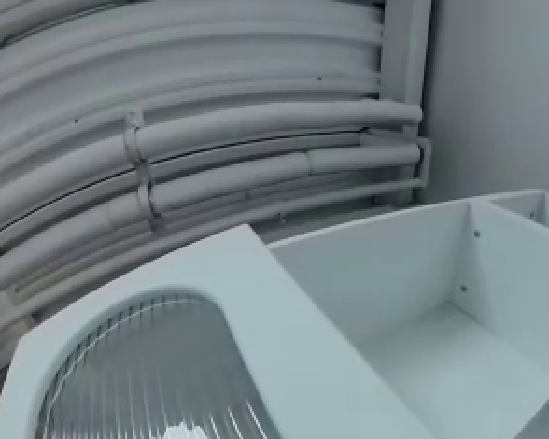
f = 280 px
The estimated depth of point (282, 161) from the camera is 969 millimetres.
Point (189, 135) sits 861 millimetres from the camera.
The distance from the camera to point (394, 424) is 97 millimetres.
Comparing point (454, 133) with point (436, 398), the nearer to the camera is point (436, 398).
